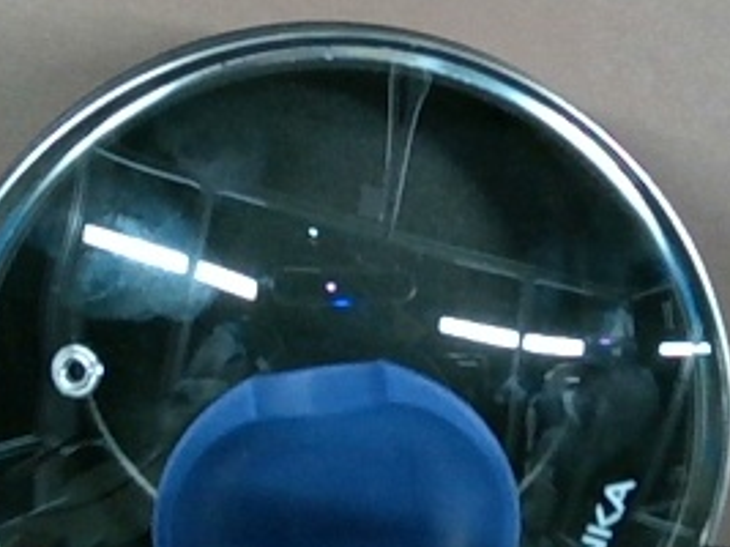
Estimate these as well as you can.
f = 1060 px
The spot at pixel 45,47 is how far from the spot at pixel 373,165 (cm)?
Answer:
10.7 centimetres
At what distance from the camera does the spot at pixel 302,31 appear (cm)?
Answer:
21.8 centimetres
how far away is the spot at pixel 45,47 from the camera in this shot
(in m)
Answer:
0.295 metres
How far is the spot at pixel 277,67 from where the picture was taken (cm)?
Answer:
22.2 centimetres
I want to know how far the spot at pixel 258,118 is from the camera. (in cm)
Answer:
23.6 centimetres
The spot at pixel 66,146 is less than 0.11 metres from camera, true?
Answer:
nope
